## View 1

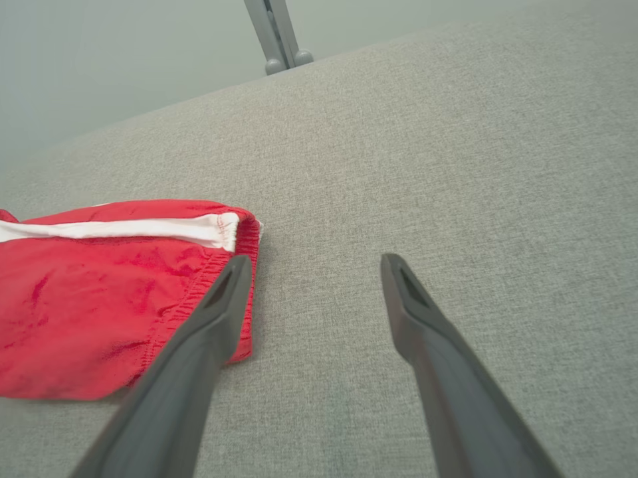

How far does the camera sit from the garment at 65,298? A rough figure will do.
22 cm.
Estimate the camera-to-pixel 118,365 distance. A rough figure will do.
19 cm.
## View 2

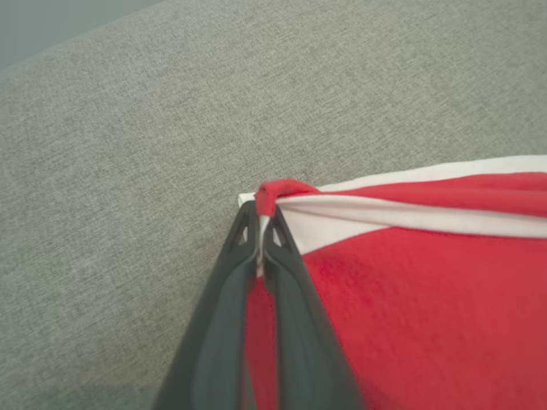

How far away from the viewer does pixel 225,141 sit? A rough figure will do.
14 cm.
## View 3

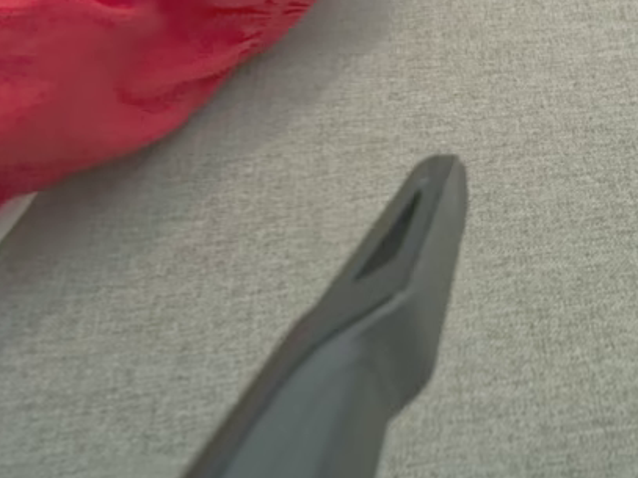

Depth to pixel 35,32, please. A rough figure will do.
19 cm.
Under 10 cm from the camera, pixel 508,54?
No.
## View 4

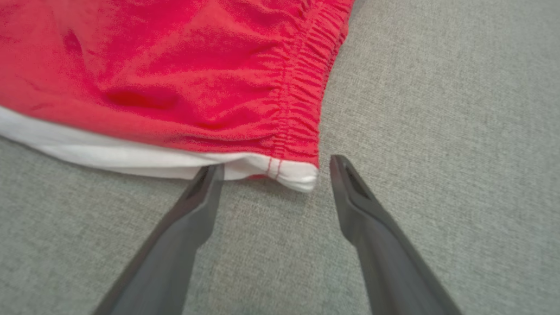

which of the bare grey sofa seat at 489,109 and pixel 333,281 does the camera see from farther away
The bare grey sofa seat at 489,109.
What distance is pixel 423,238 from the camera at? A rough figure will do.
12 cm.
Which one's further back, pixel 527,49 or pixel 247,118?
Pixel 527,49.
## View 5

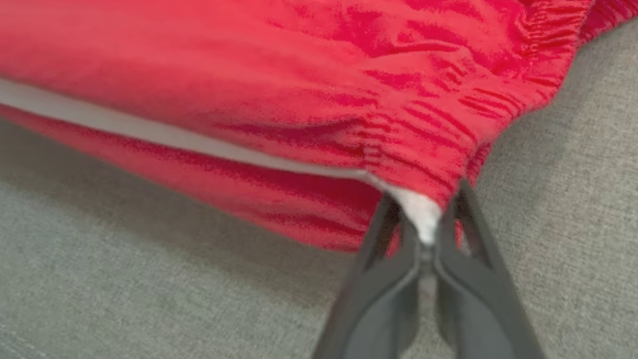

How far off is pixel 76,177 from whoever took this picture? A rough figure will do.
25 cm.
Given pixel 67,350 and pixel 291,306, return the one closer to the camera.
Pixel 291,306.
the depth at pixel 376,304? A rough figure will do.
7 cm.
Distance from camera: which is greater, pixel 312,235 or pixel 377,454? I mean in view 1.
Pixel 312,235.
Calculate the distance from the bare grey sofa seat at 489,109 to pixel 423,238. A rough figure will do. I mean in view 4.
9 cm.
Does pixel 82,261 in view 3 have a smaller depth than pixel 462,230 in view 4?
No.
